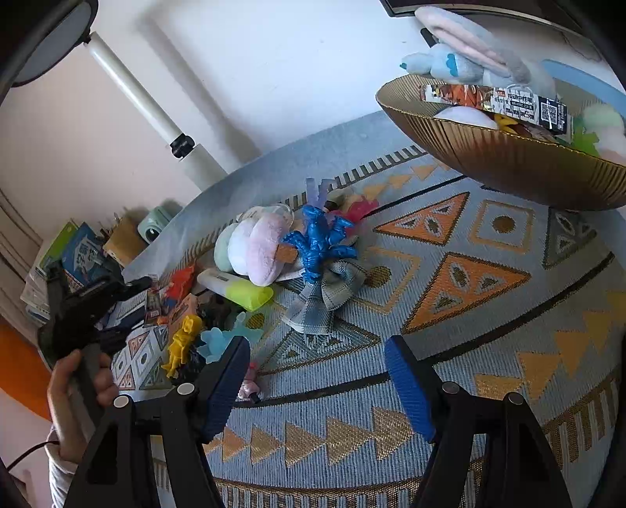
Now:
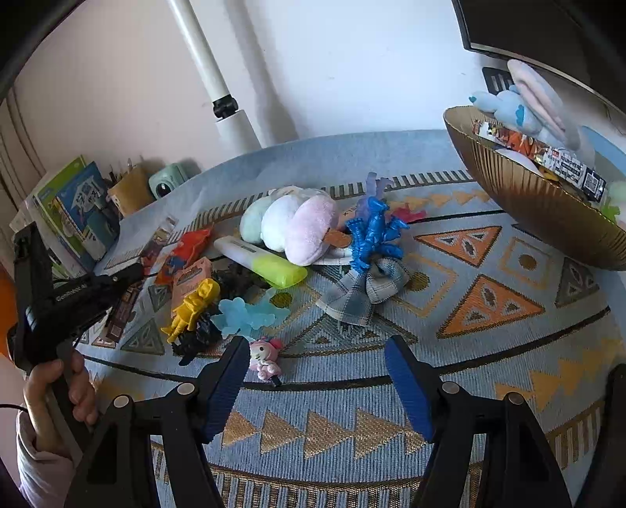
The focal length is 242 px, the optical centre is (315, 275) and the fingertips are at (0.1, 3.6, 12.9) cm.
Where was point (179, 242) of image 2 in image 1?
[170, 283]
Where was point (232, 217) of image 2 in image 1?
[210, 249]
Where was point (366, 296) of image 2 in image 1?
[322, 304]
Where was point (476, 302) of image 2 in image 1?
[444, 285]
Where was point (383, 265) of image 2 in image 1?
[336, 269]
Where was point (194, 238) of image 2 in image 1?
[182, 276]
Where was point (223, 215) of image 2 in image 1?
[203, 249]
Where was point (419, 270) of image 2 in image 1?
[379, 264]
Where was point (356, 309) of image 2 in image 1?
[315, 319]
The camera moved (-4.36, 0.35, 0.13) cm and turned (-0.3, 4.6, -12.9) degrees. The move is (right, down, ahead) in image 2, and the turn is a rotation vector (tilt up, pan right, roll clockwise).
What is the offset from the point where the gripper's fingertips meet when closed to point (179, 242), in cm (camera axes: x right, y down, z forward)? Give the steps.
Same point in image 1: (170, 283)
Lens distortion: too large to triangulate
Depth by eye: about 25.0 cm
Right of the camera: about -15.9 cm
Down from the camera: about -3.9 cm
Offset = (right, down, depth) - fingertips = (-15.9, -3.9, 25.0) - (0.1, 3.6, 12.9) = (-16.0, -7.5, 12.1) cm
Between the fingers? no
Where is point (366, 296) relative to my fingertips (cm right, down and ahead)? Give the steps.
Same point in image 1: (322, 304)
Lens distortion: small
Without the rotation = (322, 304) rotated by (0.3, -4.6, 12.9) degrees = (296, 301)
Shift in x = 296 - 366 = -70 px
Pixels from centre = 296 - 315 = -19 px
Depth = (focal length * move right - pixels from centre * move ahead) / shift = (242 * (-4.36) - (-19) * 0.13) / (-70) = (-1055.12 - (-2.47)) / (-70) = -1052.65 / (-70) = 15.0 cm
Right of the camera = (x - centre x) * depth / focal length = (366 - 315) * 15.0 / 242 = 3.2 cm
Down from the camera = (y - centre y) * depth / focal length = (296 - 275) * 15.0 / 242 = 1.3 cm
Offset = (right, down, depth) - fingertips = (3.2, 1.3, 15.0) - (0.1, 3.6, 12.9) = (3.1, -2.3, 2.1) cm
Between the fingers? no
